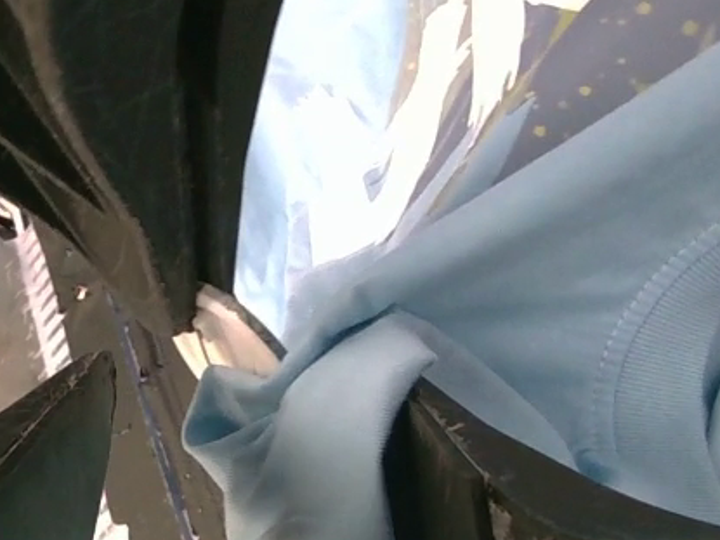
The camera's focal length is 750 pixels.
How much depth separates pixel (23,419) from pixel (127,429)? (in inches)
9.6
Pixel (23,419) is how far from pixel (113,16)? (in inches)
2.4
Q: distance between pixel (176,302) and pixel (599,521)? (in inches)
3.3
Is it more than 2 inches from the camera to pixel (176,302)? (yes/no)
yes
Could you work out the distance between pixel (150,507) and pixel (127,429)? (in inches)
1.6
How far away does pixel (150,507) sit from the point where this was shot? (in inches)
12.8
